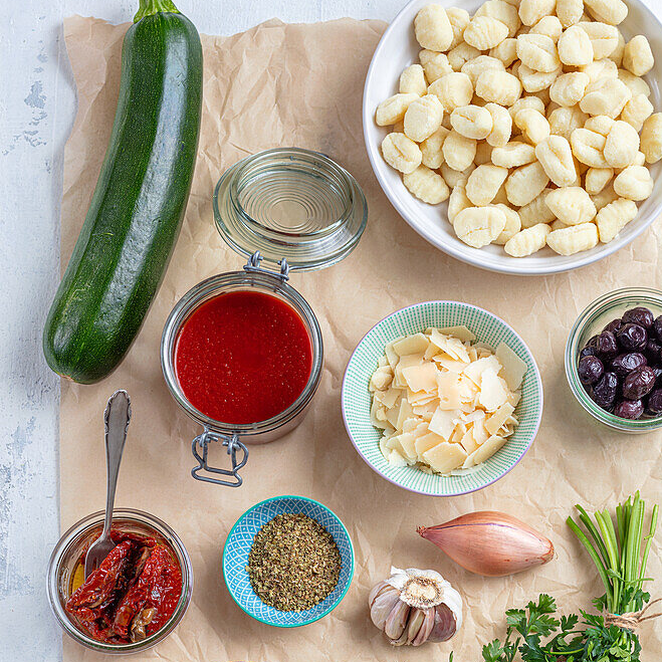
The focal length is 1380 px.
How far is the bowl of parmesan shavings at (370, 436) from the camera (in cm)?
82.3
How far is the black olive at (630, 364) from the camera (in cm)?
81.9
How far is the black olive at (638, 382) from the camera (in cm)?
81.3
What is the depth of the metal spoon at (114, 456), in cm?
83.1
